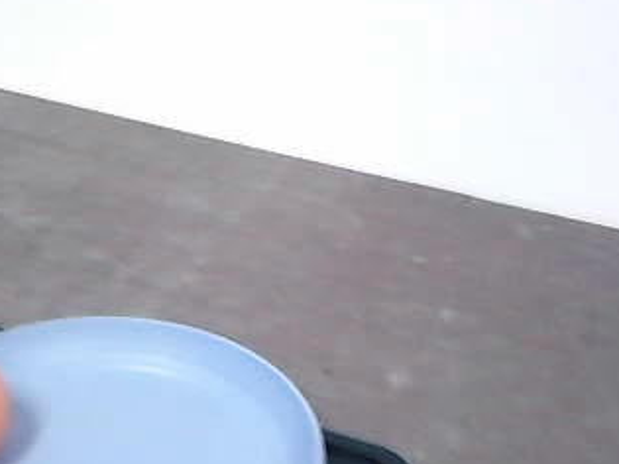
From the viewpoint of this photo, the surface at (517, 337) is 55.9cm away.
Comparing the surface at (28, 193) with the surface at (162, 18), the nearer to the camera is the surface at (28, 193).
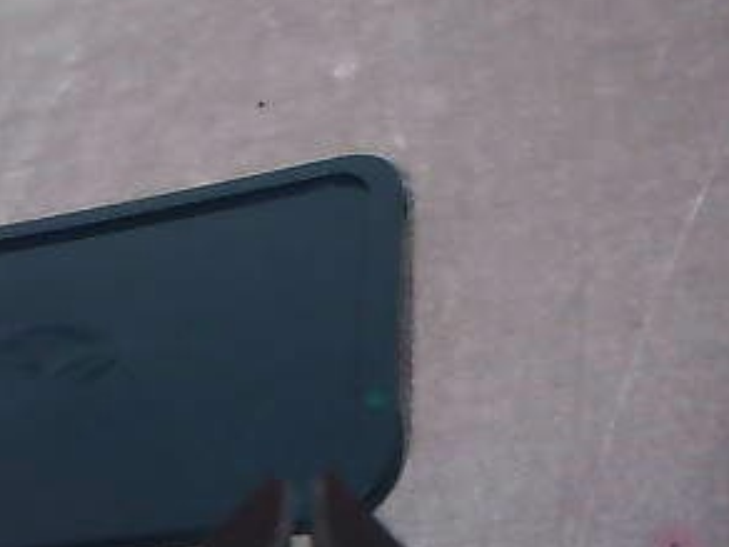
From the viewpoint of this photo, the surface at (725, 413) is 32.6cm away.
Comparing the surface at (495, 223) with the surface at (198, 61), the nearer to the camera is the surface at (495, 223).
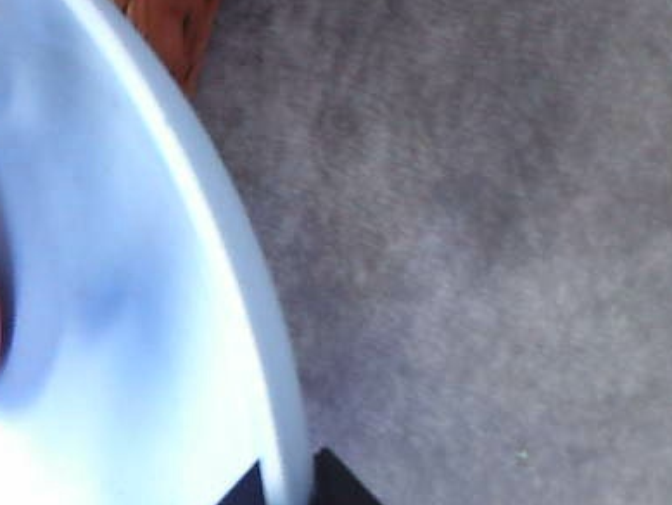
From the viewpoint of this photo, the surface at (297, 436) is 9.7cm away.
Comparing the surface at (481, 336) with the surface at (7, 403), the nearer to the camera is the surface at (7, 403).
